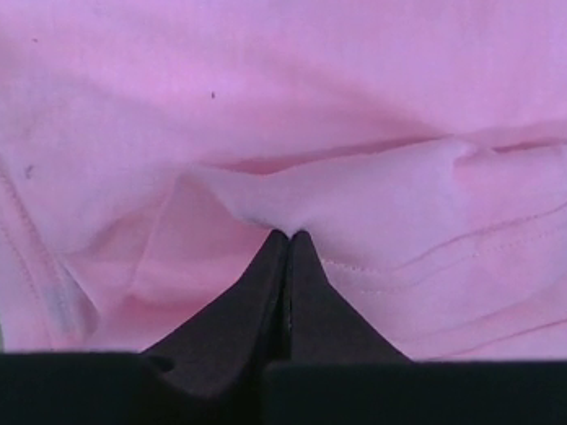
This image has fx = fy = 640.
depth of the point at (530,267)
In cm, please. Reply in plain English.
The distance between the lens and the point at (530,267) is 20.9 centimetres.
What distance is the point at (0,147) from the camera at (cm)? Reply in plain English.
The depth of the point at (0,147) is 18.8 centimetres.
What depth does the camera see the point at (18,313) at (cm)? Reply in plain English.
Seen from the camera, the point at (18,313) lies at a depth of 20.2 centimetres.
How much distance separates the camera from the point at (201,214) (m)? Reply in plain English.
The camera is separated from the point at (201,214) by 0.196 metres.
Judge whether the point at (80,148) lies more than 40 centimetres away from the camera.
No
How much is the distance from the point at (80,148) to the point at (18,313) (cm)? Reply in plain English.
The 3D distance between the point at (80,148) and the point at (18,313) comes to 5.5 centimetres.
